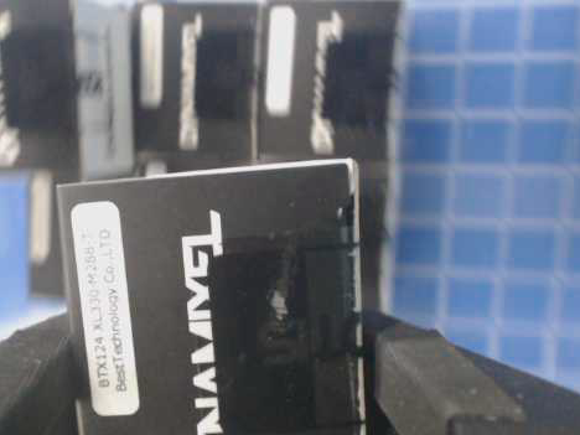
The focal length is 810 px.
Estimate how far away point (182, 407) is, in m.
0.132
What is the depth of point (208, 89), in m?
0.300
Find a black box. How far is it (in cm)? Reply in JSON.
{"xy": [215, 279], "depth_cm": 12.7}
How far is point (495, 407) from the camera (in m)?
0.095
